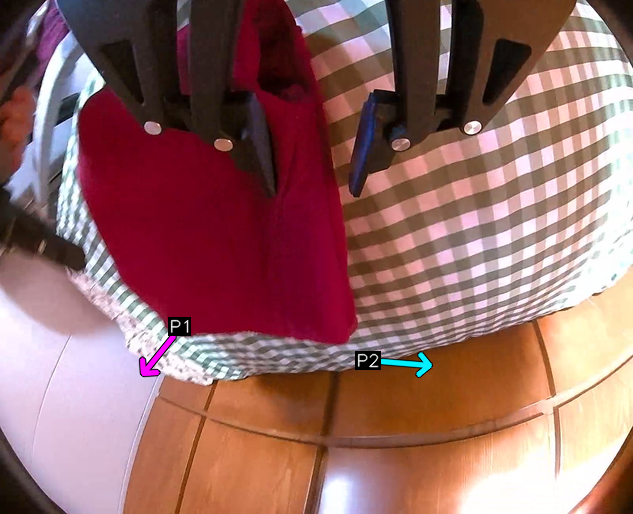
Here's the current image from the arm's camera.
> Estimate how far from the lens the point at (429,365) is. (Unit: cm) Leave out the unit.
34.3
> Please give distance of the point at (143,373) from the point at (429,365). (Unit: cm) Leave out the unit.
96.7
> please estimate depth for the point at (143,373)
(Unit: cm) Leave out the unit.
66.2
